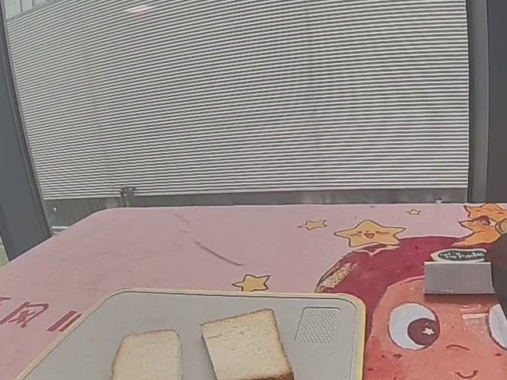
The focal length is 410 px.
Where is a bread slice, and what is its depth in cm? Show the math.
Pixel: (245, 346)
Edge pixels: (212, 366), (282, 344)
Apparent size = sqrt((282 - 212)^2 + (366 - 344)^2) = 73 px
Actual size: about 4.9 cm
Depth = focal length * actual size / apparent size = 410 * 4.9 / 73 = 27.5 cm
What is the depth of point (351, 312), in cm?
32.2
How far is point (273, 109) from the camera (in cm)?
99.6
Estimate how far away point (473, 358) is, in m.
0.256
